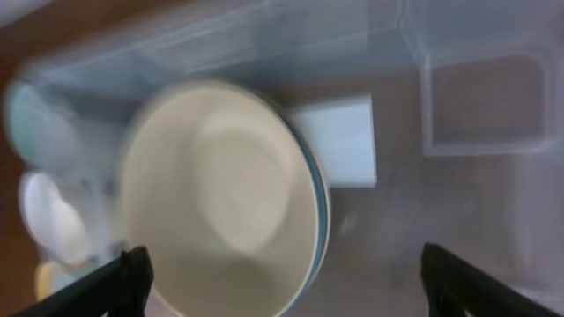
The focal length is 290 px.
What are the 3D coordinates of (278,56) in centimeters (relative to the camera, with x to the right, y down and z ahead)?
(0.0, -9.9, 28.0)

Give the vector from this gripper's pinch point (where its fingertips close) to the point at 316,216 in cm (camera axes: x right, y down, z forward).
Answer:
(2.6, 0.6, 10.4)

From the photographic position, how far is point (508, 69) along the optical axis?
0.656ft

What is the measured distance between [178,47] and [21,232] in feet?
1.824

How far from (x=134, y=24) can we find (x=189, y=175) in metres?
0.235

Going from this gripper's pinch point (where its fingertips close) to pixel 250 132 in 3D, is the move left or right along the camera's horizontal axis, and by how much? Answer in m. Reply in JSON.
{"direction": "left", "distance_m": 0.027}

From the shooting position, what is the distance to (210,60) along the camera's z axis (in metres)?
0.321

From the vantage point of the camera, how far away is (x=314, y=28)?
0.261 m

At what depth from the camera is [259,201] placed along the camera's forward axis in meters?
0.281

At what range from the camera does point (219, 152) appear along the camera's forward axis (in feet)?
0.971

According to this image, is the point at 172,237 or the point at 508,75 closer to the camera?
the point at 508,75

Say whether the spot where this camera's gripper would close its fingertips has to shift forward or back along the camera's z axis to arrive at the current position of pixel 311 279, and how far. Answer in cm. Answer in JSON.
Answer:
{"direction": "forward", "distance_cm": 11.8}

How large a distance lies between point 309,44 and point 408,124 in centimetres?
11.4

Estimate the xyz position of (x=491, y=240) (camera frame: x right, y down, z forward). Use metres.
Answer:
(0.160, 0.063, 0.214)

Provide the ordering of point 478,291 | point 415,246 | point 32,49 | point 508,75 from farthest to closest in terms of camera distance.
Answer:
point 32,49, point 415,246, point 508,75, point 478,291

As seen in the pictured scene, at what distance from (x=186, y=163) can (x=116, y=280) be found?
0.764 ft

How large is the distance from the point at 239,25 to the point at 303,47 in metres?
0.080

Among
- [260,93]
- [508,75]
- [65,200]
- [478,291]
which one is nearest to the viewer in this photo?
[478,291]

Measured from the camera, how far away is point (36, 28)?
505 millimetres

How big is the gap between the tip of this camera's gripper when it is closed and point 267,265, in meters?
0.185

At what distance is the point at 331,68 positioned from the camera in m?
0.257

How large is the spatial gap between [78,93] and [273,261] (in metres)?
0.406

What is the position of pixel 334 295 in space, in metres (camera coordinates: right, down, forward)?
(0.053, 0.134, 0.275)

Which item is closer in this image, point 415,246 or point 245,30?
point 415,246

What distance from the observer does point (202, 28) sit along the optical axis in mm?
324

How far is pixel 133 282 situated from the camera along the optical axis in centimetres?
8.6
